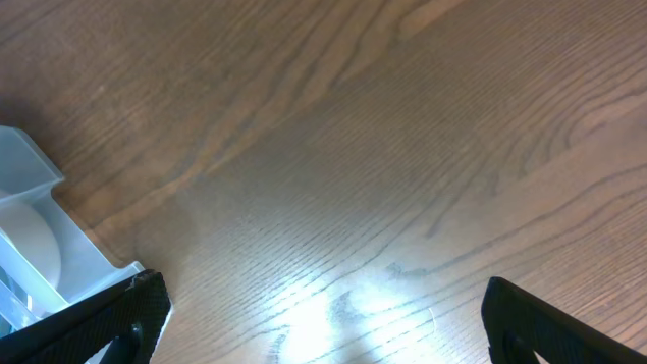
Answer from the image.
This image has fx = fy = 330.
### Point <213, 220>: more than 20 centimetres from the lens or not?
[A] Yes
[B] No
[A] Yes

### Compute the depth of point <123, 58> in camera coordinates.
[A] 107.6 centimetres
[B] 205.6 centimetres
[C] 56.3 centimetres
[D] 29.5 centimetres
[D] 29.5 centimetres

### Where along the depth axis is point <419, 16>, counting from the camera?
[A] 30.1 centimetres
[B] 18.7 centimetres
[A] 30.1 centimetres

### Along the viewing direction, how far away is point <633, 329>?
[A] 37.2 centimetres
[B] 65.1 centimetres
[A] 37.2 centimetres

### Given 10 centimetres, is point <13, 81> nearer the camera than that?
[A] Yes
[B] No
[B] No

